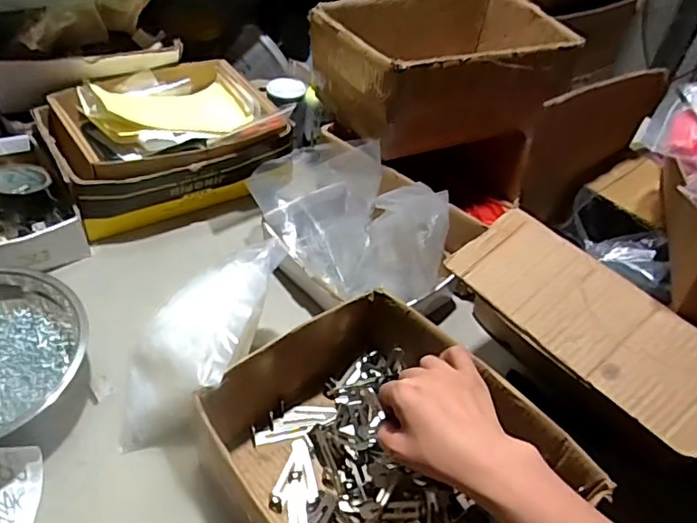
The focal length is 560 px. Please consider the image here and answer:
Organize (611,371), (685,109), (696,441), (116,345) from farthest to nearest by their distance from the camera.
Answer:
(116,345), (685,109), (611,371), (696,441)

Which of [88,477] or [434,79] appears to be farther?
[434,79]

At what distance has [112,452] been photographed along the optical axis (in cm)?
58.5

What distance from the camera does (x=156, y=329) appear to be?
0.584m

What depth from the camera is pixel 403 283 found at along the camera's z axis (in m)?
0.731

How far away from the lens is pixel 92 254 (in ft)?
2.597

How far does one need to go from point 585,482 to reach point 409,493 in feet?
0.523

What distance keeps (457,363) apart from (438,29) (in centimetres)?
67.3

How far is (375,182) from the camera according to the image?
737mm

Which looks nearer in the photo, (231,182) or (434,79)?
(434,79)

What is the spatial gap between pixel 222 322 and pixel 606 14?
3.033 ft

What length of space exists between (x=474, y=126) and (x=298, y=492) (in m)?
0.548

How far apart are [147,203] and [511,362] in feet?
1.826

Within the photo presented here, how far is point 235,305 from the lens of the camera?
22.36 inches

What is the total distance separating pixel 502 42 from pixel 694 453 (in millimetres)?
741

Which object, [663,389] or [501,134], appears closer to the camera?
[663,389]

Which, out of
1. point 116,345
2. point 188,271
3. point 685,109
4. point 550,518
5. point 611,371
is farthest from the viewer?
point 188,271

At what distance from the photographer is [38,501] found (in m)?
0.534

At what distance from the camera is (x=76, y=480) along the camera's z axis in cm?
55.9

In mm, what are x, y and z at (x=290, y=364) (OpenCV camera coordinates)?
(-64, 112, 599)

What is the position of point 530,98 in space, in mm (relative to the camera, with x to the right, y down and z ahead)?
(256, -229, 825)

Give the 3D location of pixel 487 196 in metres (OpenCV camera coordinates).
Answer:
(0.228, -0.105, 0.944)

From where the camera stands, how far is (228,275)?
0.604 m
